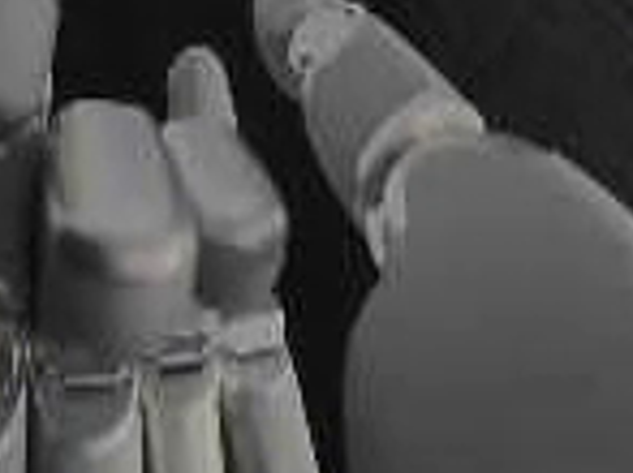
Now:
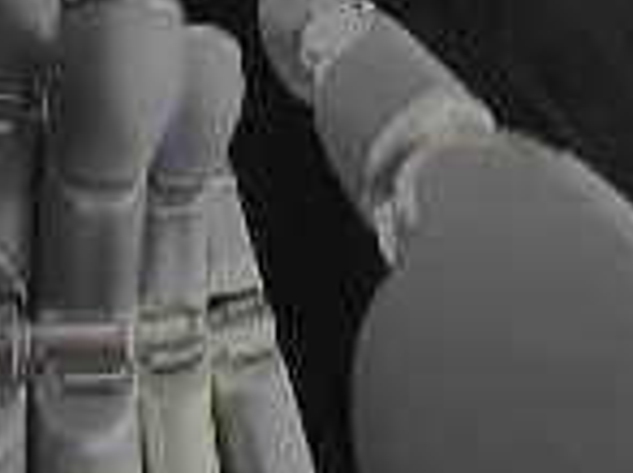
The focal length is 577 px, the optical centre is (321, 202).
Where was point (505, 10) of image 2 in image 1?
[492, 90]
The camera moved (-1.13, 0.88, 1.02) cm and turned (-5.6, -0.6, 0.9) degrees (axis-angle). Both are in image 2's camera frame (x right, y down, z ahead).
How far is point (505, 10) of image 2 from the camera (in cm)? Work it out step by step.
Same point in image 1: (492, 90)
Lens distortion: too large to triangulate
Estimated depth ~ 97.2 cm
